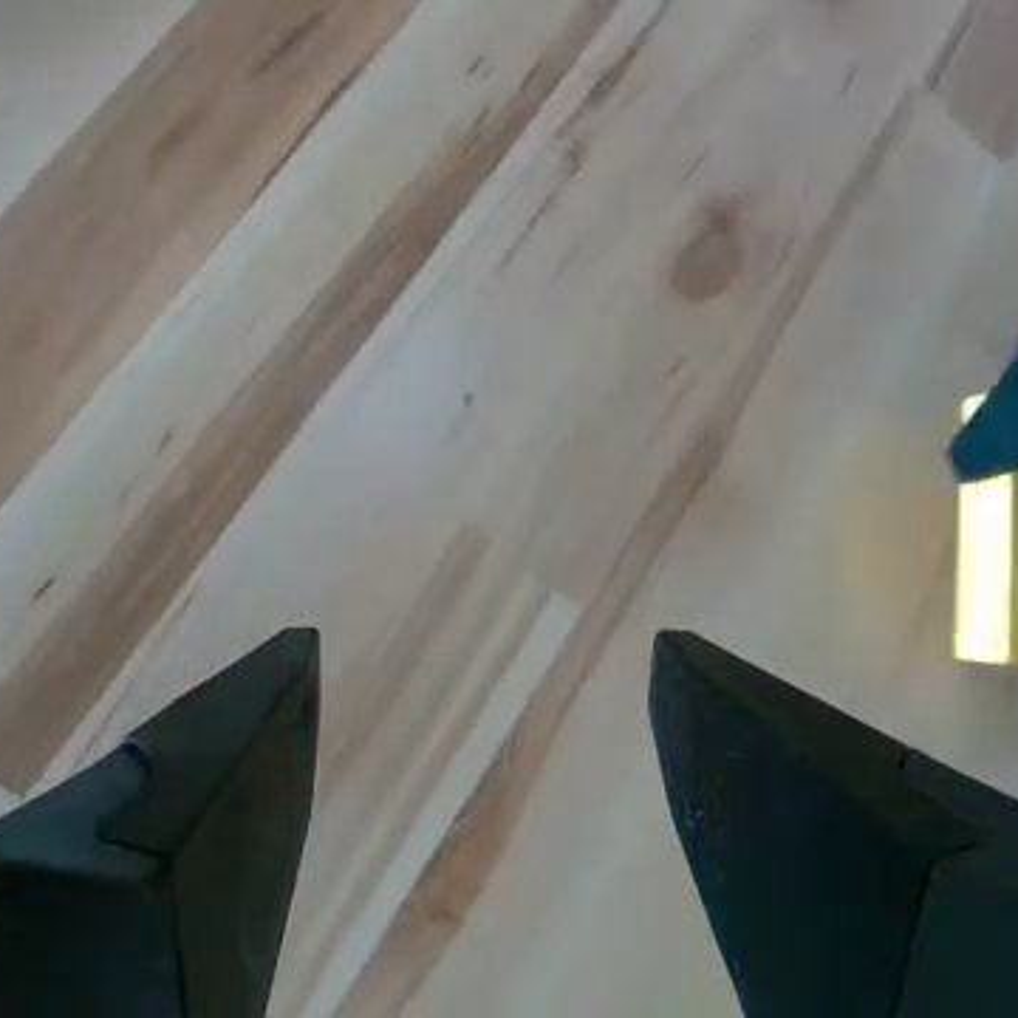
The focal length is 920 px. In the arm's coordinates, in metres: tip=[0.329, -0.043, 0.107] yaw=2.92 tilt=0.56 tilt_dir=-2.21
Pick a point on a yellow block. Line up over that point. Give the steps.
Yellow block: at (1010, 507)
Going straight down, the gripper lands at: (336, 671)
Error right in the picture ≈ 0.169 m
Error up in the picture ≈ 0.040 m
Picture right, in the arm's axes = (cos(yaw), sin(yaw)) = (cos(2.92), sin(2.92)) = (-0.976, 0.220)
Picture up, in the arm's axes = (-sin(yaw), cos(yaw)) = (-0.220, -0.976)
Move = error right × picture right + error up × picture up = 0.169 × (-0.976, 0.220) + 0.040 × (-0.220, -0.976) = (-0.174, -0.002) m
New position = tip + move = (0.329, -0.043) + (-0.174, -0.002) = (0.155, -0.045) m
Distance to move = √((-0.174)² + (-0.002)²) = 0.174 m
Already lined up (within 0.02 m)? 0.174 ≥ 0.02, so no
